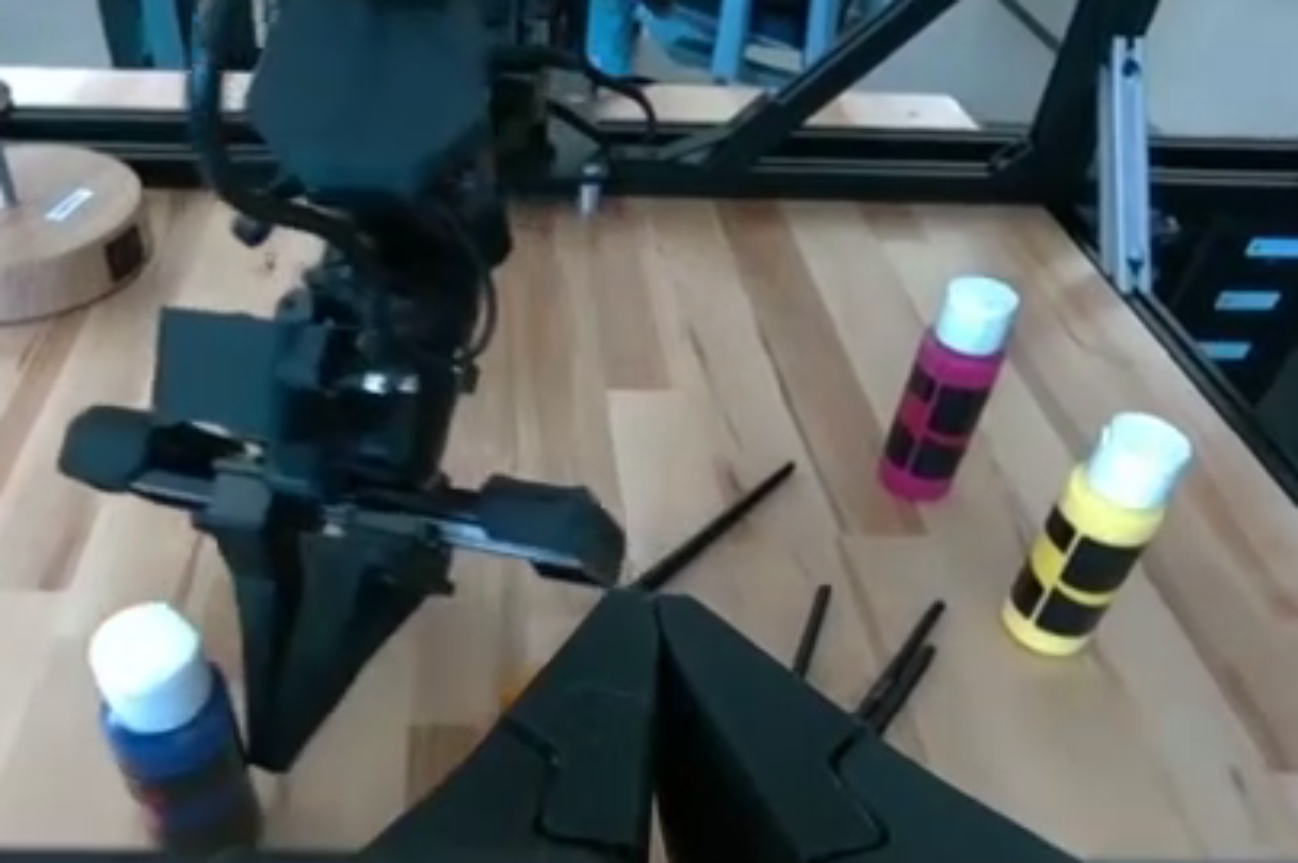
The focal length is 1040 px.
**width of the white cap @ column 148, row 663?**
about 1.0 in

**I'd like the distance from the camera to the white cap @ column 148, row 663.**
about 10.1 in

